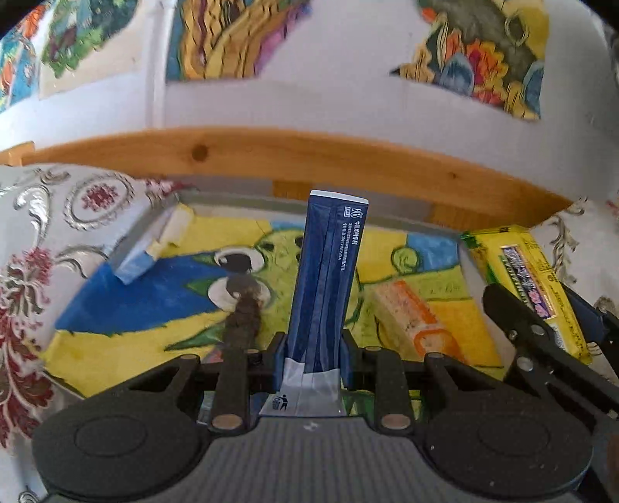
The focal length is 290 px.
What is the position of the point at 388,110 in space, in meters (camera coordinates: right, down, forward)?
(0.094, -0.195, 0.308)

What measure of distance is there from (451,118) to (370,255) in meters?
0.219

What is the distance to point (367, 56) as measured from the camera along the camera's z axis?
27.3 cm

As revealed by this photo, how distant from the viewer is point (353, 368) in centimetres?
9.9

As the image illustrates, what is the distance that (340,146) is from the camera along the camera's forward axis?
0.898ft

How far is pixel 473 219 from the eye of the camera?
303mm

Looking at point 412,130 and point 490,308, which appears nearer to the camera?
point 490,308

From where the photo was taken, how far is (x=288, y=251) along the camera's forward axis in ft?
0.947

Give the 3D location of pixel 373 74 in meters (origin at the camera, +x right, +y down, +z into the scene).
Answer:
(0.074, -0.236, 0.285)

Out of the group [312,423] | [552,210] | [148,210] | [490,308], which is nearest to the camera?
[312,423]

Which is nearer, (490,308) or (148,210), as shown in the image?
(490,308)

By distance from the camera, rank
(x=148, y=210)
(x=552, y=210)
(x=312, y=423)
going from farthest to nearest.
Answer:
(x=552, y=210)
(x=148, y=210)
(x=312, y=423)

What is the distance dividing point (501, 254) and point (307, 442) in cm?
14.9

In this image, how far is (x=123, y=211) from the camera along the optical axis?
0.747ft

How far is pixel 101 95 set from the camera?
0.933ft

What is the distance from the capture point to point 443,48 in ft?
0.836

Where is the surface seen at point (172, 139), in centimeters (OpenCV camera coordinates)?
(-15.7, -14.5, 27.1)

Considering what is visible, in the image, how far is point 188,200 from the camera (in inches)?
11.91

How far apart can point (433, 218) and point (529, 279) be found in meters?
0.195

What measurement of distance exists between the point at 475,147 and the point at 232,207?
0.328 metres

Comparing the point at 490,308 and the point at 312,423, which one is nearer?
the point at 312,423

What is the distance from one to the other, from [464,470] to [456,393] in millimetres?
30

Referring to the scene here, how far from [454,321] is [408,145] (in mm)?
224
